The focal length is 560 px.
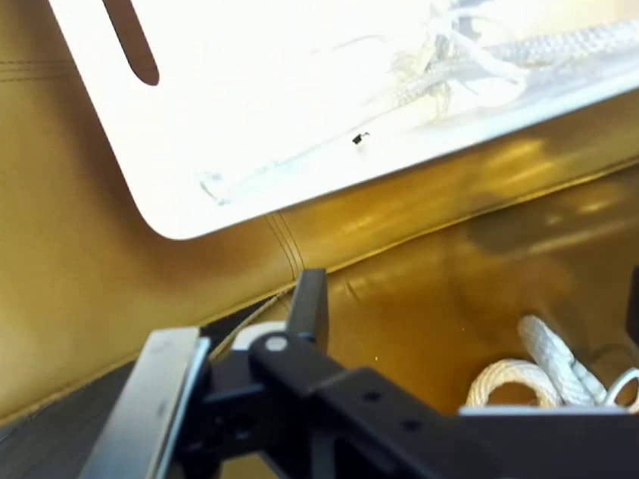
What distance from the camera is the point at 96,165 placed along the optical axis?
1.216 feet

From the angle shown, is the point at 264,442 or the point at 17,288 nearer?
the point at 264,442

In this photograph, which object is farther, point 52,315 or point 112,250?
point 112,250

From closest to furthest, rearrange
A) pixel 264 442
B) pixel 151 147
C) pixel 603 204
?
1. pixel 264 442
2. pixel 151 147
3. pixel 603 204

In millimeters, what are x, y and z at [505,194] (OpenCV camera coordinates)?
(143, -34, 414)

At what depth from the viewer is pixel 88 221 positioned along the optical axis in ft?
1.159

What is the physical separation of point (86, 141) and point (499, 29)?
0.935 ft

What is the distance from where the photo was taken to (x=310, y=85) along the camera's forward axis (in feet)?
1.440

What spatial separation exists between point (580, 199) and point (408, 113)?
0.478 ft

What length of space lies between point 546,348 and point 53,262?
14.01 inches

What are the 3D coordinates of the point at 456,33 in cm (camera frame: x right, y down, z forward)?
(9.8, -14.8, 38.7)

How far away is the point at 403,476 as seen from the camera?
0.078 meters

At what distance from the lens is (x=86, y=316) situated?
331 millimetres

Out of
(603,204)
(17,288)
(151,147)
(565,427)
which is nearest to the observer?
(565,427)

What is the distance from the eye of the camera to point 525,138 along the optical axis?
1.294 ft

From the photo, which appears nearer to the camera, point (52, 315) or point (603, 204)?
point (52, 315)

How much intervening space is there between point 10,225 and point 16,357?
0.232ft

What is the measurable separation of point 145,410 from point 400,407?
44mm

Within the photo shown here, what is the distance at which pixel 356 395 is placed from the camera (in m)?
0.093

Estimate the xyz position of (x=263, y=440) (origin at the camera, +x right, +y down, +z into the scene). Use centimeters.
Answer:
(-1.1, 4.1, 11.6)

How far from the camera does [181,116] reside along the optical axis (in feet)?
1.265

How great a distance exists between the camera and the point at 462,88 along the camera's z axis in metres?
0.396

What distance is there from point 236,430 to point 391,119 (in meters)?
0.341
